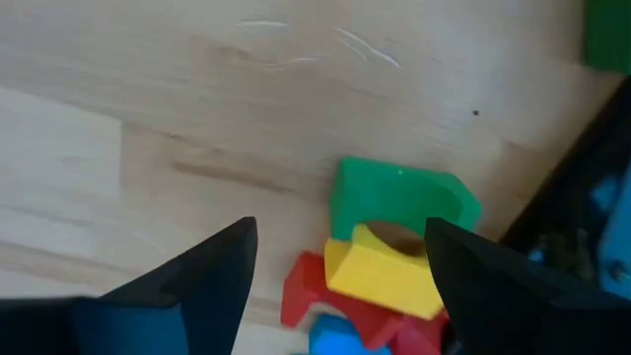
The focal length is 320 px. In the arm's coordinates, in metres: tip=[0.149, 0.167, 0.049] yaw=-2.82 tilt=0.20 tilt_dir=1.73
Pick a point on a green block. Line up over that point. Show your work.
Green block: at (385, 191)
Going straight down, the gripper lands at: (341, 176)
Gap right in the image ≈ 0.019 m
Gap up in the image ≈ -0.005 m
Image right, in the arm's axes = (cos(yaw), sin(yaw)) = (cos(-2.82), sin(-2.82)) = (-0.949, -0.316)
Image up, in the arm's axes = (-sin(yaw), cos(yaw)) = (0.316, -0.949)
Move = gap right × image right + gap up × image up = 0.019 × (-0.949, -0.316) + (-0.005) × (0.316, -0.949) = (-0.020, -0.001) m
New position = tip + move = (0.149, 0.167) + (-0.020, -0.001) = (0.129, 0.166) m
Distance to move = √((-0.020)² + (-0.001)²) = 0.02002 m
Lined up to begin with (within 0.02 m)? 0.02002 ≥ 0.02, so no
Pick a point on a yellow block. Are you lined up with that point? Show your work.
Yellow block: at (382, 276)
Going straight down, the gripper lands at: (341, 176)
Gap right in the image ≈ 0.020 m
Gap up in the image ≈ -0.045 m
Image right, in the arm's axes = (cos(yaw), sin(yaw)) = (cos(-2.82), sin(-2.82)) = (-0.949, -0.316)
Image up, in the arm's axes = (-sin(yaw), cos(yaw)) = (0.316, -0.949)
Move = gap right × image right + gap up × image up = 0.020 × (-0.949, -0.316) + (-0.045) × (0.316, -0.949) = (-0.033, 0.036) m
New position = tip + move = (0.149, 0.167) + (-0.033, 0.036) = (0.116, 0.203) m
Distance to move = √((-0.033)² + 0.036²) = 0.049 m
Lined up (within 0.02 m)? 0.049 ≥ 0.02, so no
